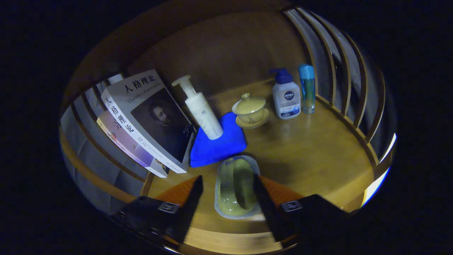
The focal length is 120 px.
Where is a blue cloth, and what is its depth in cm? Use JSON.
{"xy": [211, 151], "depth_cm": 24.2}
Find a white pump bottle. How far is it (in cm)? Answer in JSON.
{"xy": [197, 103], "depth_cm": 22.0}
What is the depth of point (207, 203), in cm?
17.2
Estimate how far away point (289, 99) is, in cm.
21.2
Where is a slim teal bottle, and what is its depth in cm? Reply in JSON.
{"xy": [305, 69], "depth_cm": 15.5}
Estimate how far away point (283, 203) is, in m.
0.064
